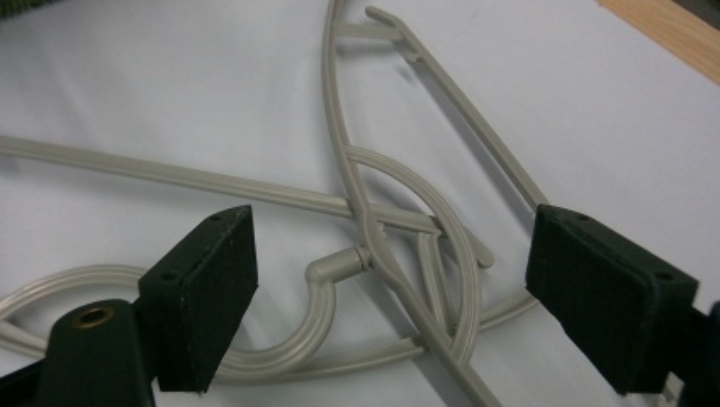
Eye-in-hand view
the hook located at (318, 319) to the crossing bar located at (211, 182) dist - 3.7 inches
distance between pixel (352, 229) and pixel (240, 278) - 4.6 inches
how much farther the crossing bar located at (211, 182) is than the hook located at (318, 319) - 1.6 inches
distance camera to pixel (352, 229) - 8.0 inches
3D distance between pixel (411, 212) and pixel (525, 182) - 2.9 inches
